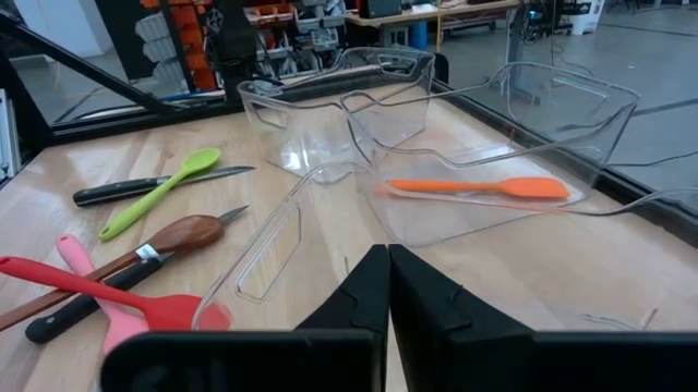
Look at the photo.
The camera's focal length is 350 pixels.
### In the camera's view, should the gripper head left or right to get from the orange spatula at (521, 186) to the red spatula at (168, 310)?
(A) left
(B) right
A

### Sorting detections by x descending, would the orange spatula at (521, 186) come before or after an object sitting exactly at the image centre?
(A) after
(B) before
B

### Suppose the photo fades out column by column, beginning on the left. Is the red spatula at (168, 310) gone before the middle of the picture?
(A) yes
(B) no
A

